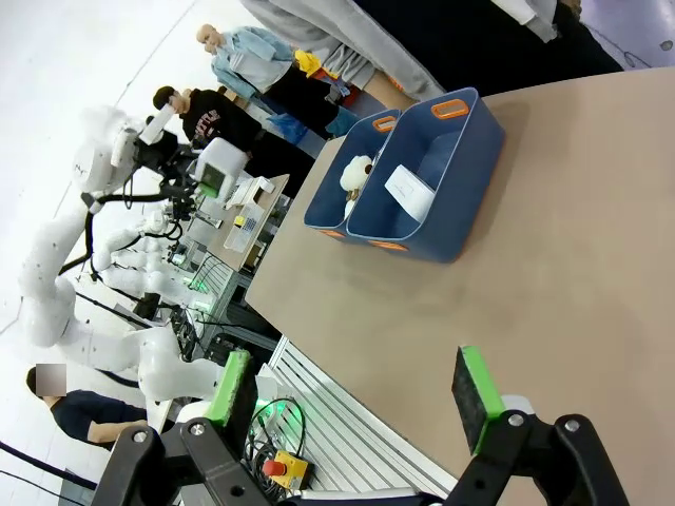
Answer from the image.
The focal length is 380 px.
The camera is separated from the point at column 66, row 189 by 131 inches.
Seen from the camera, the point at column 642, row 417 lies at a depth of 10 inches.
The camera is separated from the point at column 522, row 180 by 20 inches.
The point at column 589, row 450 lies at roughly 3 inches from the camera.
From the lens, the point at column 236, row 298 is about 92 inches away.
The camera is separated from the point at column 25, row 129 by 116 inches.
